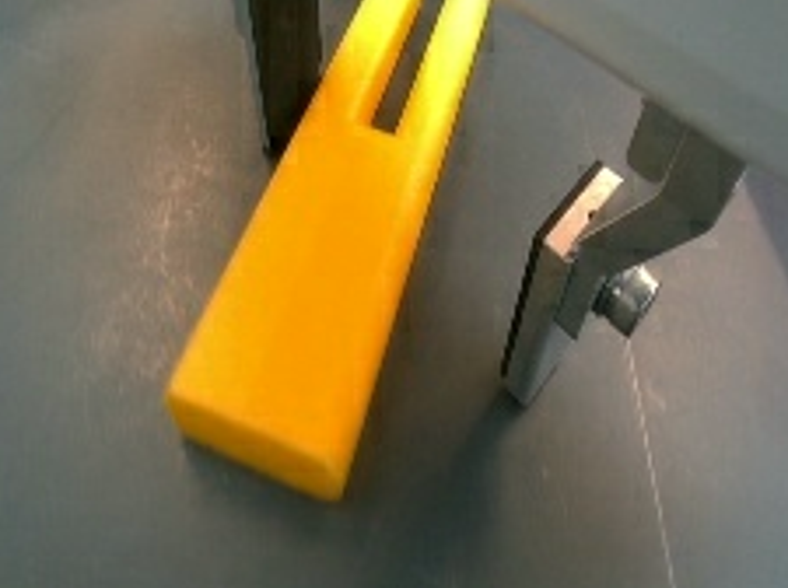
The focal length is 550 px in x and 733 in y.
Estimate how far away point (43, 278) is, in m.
0.14
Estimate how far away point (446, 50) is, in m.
0.17
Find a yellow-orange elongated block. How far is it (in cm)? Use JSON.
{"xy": [278, 376], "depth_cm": 11.4}
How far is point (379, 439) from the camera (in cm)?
12.6
